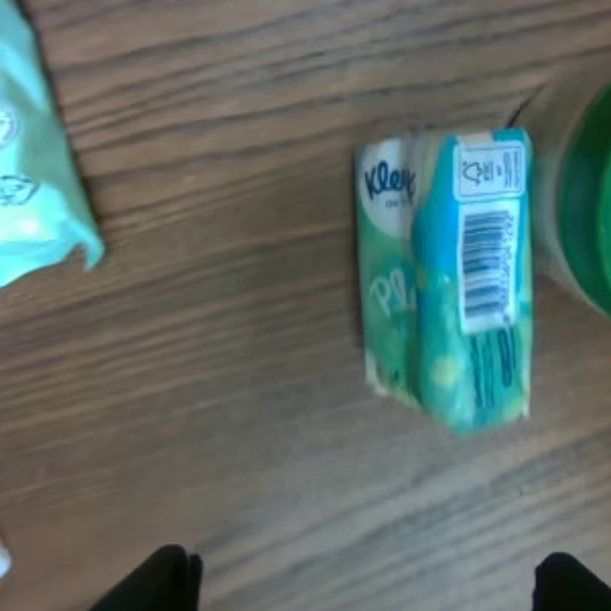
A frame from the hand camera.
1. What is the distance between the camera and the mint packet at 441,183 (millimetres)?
~154 millimetres
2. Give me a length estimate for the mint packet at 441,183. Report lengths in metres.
~0.071 metres
